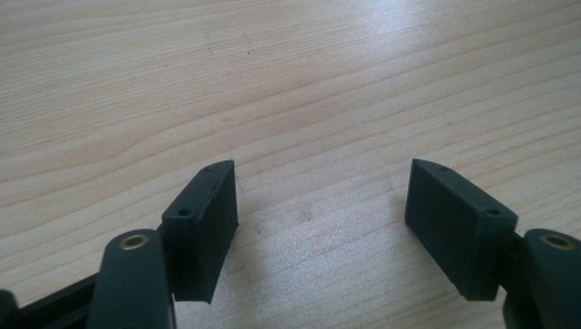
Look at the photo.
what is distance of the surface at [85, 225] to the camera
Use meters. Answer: 0.125 meters
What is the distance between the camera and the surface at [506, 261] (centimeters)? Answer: 6.6 centimeters
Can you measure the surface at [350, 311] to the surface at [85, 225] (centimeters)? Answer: 11.3 centimeters
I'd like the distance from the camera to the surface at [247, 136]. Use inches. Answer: 5.5 inches
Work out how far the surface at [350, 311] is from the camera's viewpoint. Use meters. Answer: 0.105 meters
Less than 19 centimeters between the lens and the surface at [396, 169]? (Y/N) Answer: Y
